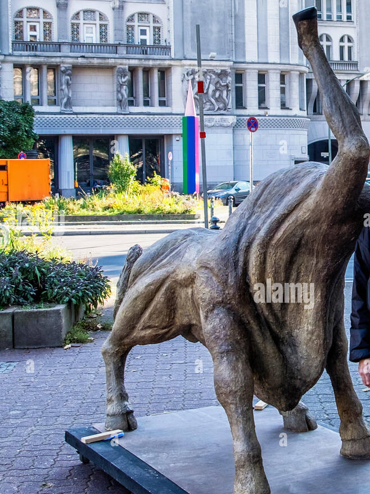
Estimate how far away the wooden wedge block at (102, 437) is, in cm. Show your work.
Opposite edges: (80, 441), (123, 432)
True span ≈ 26.5 cm
Span in the image = √((123 - 80)² + (441 - 432)²) = 44 px
Focal length ≈ 860 px
Depth = focal length · true span / span in the image = 860 · 26.5 / 44 = 518.0 cm
